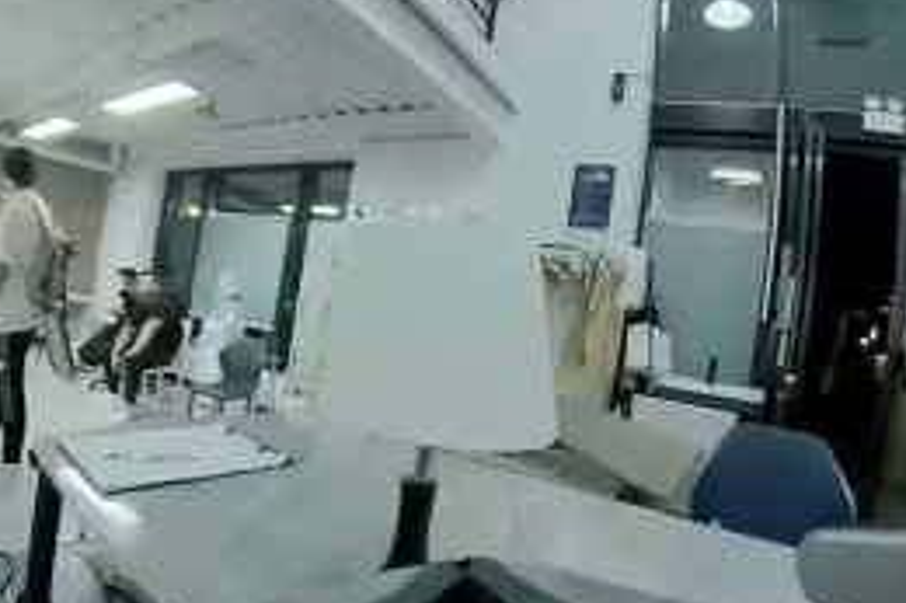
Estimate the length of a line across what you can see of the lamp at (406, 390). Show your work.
Real size: about 19.5 cm
Edges: (314, 399), (550, 378)
Size in the image = sqrt((550 - 314)^2 + (399 - 378)^2) = 237 px
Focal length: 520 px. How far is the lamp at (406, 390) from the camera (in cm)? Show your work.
Distance from the camera = focal length * real size / size in the image = 520 * 19.5 / 237 = 42.8 cm
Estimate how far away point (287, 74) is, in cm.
379.2
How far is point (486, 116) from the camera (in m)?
3.635
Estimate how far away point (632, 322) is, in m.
3.206
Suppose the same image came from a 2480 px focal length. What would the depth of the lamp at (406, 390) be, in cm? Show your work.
Distance from the camera = focal length * real size / size in the image = 2480 * 19.5 / 237 = 204.1 cm
